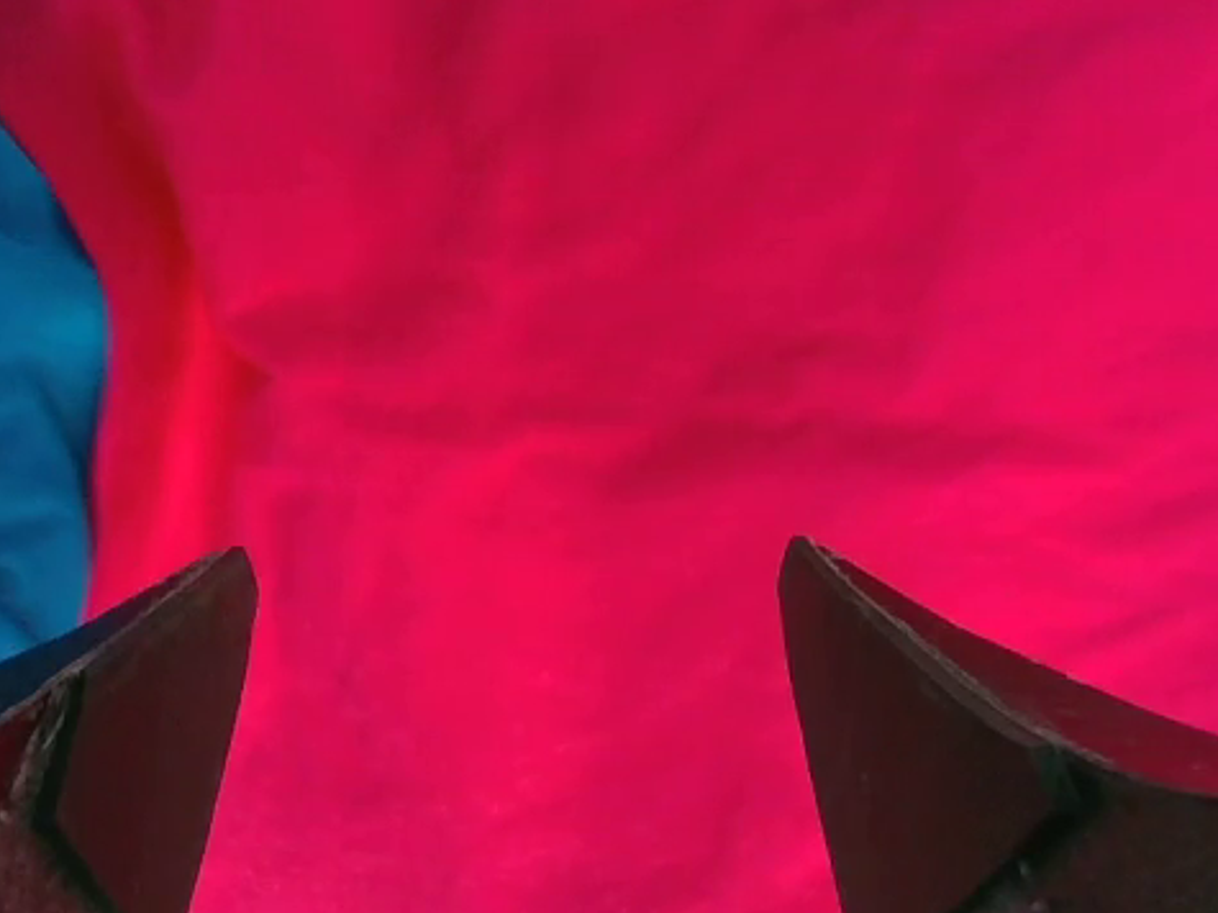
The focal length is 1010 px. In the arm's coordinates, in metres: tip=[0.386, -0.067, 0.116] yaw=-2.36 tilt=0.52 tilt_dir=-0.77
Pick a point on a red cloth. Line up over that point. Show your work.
Red cloth: pixel (578, 224)
Going straight down, the gripper lands at: (519, 376)
Offset right in the image: about 0.014 m
Offset up in the image: about 0.037 m
Image right, in the arm's axes = (cos(yaw), sin(yaw)) = (cos(-2.36), sin(-2.36)) = (-0.710, -0.704)
Image up, in the arm's axes = (-sin(yaw), cos(yaw)) = (0.704, -0.710)
Move = offset right * image right + offset up * image up = 0.014 * (-0.710, -0.704) + 0.037 * (0.704, -0.710) = (0.016, -0.036) m
Target = tip + move = (0.386, -0.067) + (0.016, -0.036) = (0.402, -0.103) m
Length of the move = sqrt(0.016^2 + (-0.036)^2) = 0.039 m
Lined up to begin with (within 0.02 m)? 0.039 >= 0.02, so no
